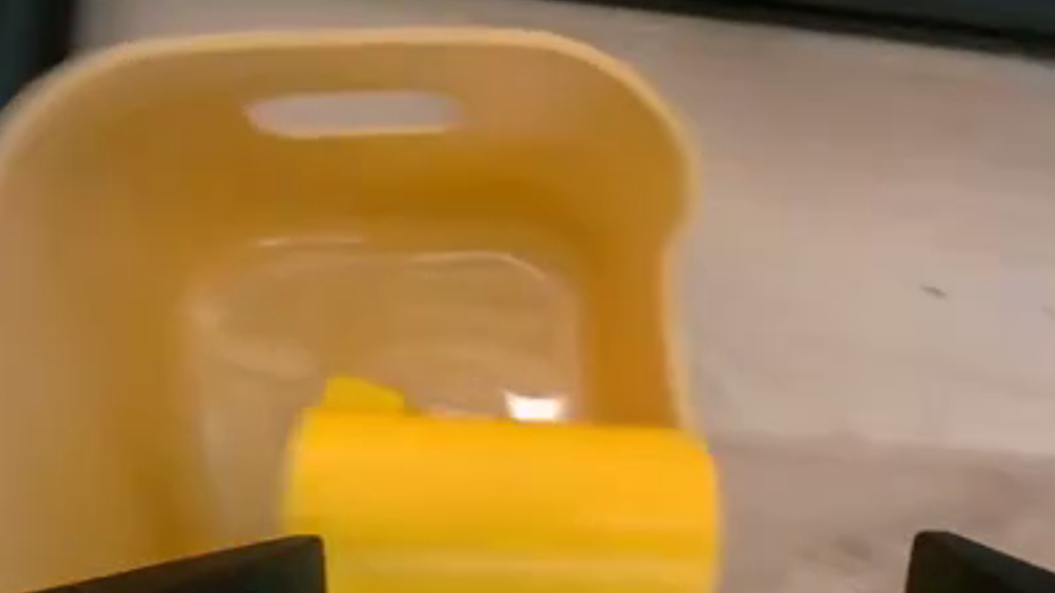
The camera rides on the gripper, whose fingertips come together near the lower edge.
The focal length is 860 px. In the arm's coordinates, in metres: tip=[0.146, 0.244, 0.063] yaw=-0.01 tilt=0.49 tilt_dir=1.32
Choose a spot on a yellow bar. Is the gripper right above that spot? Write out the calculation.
Yellow bar: pixel (498, 525)
Where the gripper would land: (583, 569)
Gap right in the picture ≈ -0.013 m
Gap up in the picture ≈ 0.007 m
Picture right, in the arm's axes = (cos(yaw), sin(yaw)) = (cos(-0.01), sin(-0.01)) = (1.000, -0.010)
Picture up, in the arm's axes = (-sin(yaw), cos(yaw)) = (0.010, 1.000)
Move = gap right × picture right + gap up × picture up = -0.013 × (1.000, -0.010) + 0.007 × (0.010, 1.000) = (-0.013, 0.007) m
Target = tip + move = (0.146, 0.244) + (-0.013, 0.007) = (0.133, 0.251) m
Length of the move = √((-0.013)² + 0.007²) = 0.015 m
Lined up (within 0.02 m)? 0.015 < 0.02, so yes
